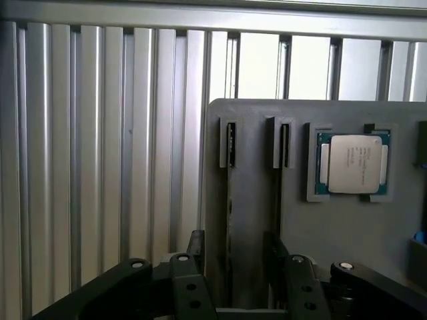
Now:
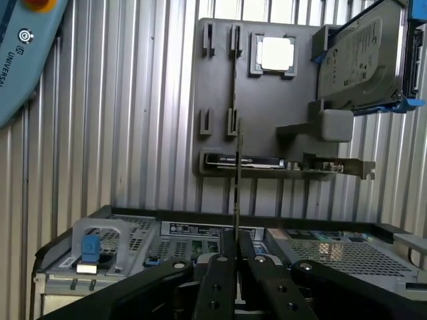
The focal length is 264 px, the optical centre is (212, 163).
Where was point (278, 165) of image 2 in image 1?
out of view
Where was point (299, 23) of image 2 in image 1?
[390, 95]
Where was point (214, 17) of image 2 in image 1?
[237, 94]
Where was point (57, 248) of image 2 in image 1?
out of view
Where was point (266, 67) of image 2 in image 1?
[337, 188]
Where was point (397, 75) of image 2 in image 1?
out of view
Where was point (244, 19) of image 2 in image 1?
[292, 95]
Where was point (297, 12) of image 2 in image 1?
[388, 76]
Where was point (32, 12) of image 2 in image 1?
out of view
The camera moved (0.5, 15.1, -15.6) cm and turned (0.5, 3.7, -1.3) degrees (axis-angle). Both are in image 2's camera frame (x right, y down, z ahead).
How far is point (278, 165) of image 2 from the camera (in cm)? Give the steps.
Match in image 1: out of view, so can't triangulate
Depth: about 30.0 cm
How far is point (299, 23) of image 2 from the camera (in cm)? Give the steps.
Match in image 1: (390, 95)
Lens distortion: small
Corrected for the turn = (390, 95) rotated by (-0.5, -3.7, 1.3) degrees = (367, 104)
Disparity in y = 104 - 23 = 81 px
Pixels from centre = 104 - 163 = -59 px
Depth = (focal length * move down - pixels from centre * move ahead) / disparity = (264 * 15.1 - (-59) * (-15.6)) / 81 = (3986.4 - 920.4) / 81 = 3066 / 81 = 37.9 cm
